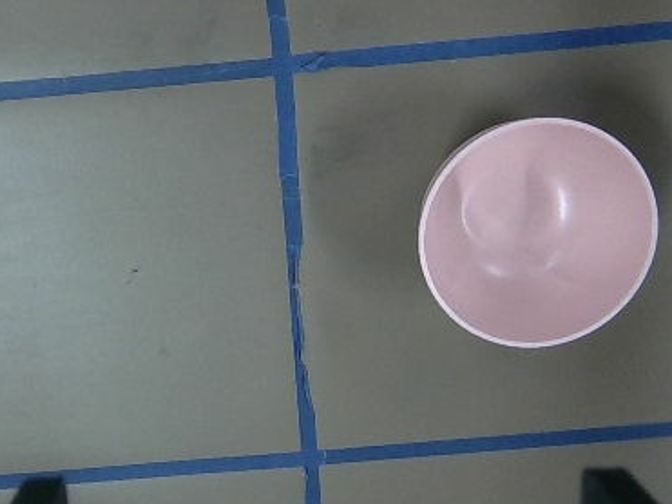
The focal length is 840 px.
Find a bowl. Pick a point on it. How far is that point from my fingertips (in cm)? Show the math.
Where the fingertips would meet: at (319, 490), depth ≈ 16.0 cm
Bowl: at (537, 223), depth ≈ 47.0 cm
Forward = object depth - fingertip depth = 47.0 - 16.0 = 31.0 cm
Right of the fingertips ≈ 14.4 cm
Down from the fingertips ≈ -3.7 cm
Total distance = sqrt(forward^2 + right^2 + down^2) = sqrt(31.0^2 + 14.4^2 + (-3.7)^2) = 34.4 cm
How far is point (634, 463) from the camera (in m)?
0.512
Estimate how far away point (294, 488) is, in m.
0.516
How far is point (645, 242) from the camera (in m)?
0.431
